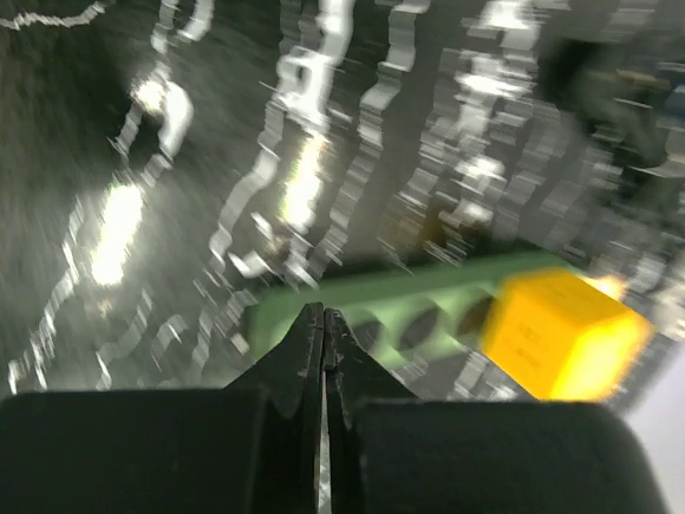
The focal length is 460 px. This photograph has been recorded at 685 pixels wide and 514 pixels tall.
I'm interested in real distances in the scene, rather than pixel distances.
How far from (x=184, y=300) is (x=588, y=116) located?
27.8 cm

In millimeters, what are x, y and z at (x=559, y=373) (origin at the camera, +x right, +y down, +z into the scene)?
(123, 66, 261)

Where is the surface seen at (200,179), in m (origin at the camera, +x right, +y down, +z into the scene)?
(-0.060, -0.033, 0.191)

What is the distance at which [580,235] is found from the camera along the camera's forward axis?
1.227 feet

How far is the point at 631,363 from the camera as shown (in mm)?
591

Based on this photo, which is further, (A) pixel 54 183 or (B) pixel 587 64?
(B) pixel 587 64

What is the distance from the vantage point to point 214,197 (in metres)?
0.198

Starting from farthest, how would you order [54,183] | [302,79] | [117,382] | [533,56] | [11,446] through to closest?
[533,56] > [117,382] > [302,79] > [54,183] > [11,446]

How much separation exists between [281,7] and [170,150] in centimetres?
7.0

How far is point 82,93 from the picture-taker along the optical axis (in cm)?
15.5

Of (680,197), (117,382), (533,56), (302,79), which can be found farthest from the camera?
(680,197)

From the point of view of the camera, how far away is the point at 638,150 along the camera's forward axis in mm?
359

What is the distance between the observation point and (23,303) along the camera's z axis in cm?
17.6

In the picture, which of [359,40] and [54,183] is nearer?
[54,183]

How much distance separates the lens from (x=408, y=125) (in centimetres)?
23.4

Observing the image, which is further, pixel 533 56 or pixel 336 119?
pixel 533 56

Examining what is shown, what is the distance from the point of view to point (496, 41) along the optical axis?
23.8cm

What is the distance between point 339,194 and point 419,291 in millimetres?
77

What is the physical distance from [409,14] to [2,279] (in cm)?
19.9

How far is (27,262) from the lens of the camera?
0.171 m

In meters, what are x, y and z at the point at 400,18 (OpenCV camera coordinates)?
(0.026, -0.106, 0.204)

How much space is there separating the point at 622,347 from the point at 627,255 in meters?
0.199

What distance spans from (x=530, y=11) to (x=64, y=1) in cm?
21.5
